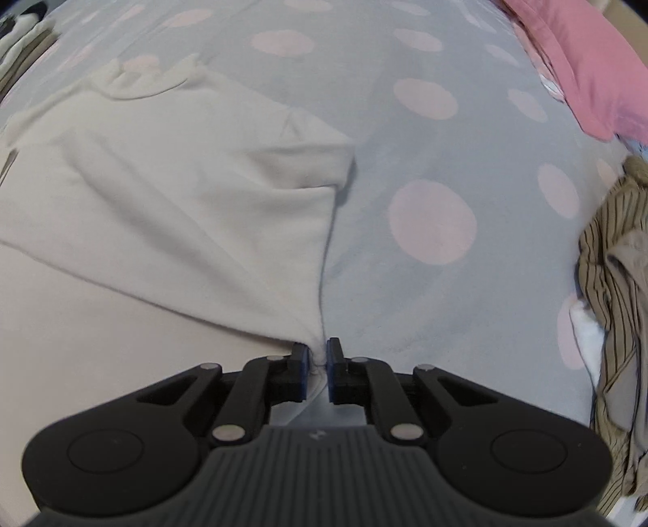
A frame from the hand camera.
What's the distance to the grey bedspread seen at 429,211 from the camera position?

21.1 cm

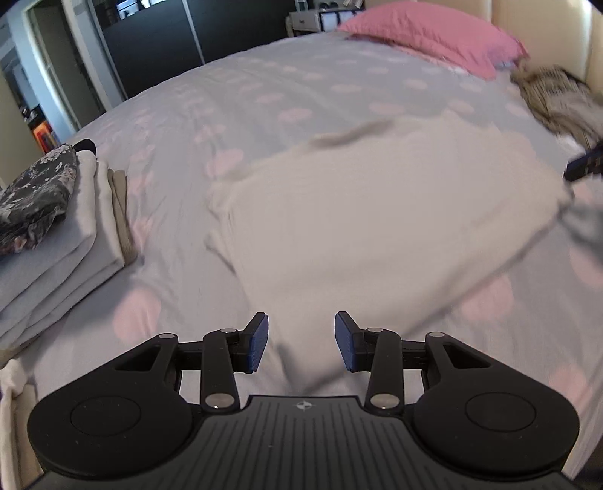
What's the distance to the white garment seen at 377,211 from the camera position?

31.4 cm

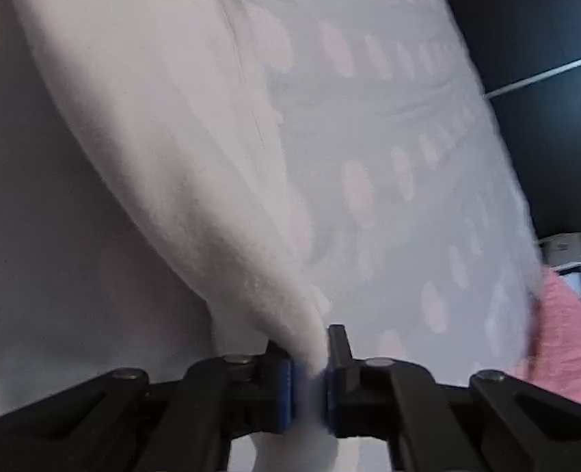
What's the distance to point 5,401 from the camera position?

18.3 cm

